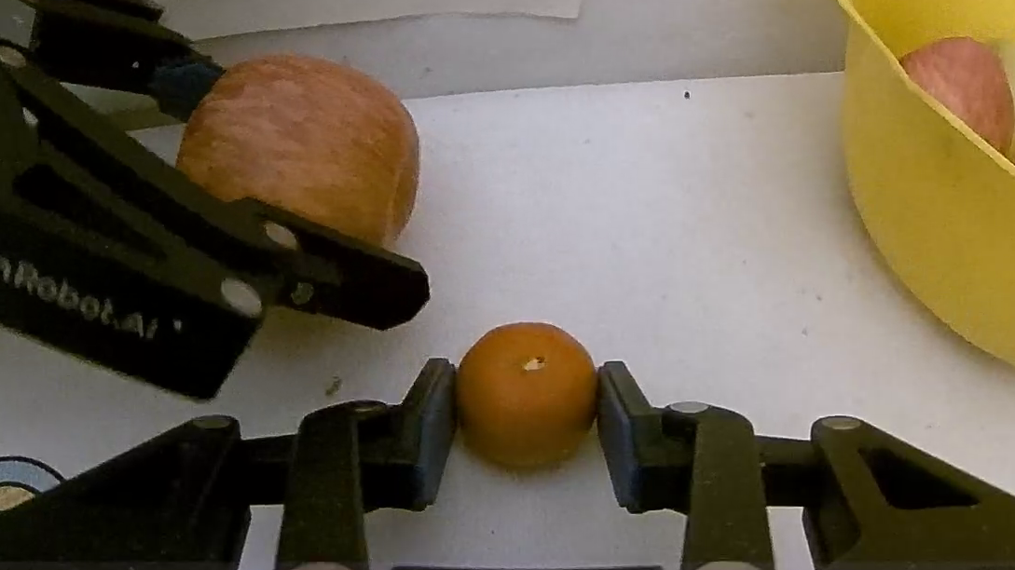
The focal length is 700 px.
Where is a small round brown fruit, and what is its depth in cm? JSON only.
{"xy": [526, 384], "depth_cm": 12.8}
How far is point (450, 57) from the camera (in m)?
0.25
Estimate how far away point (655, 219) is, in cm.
21.6
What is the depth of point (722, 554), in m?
0.06
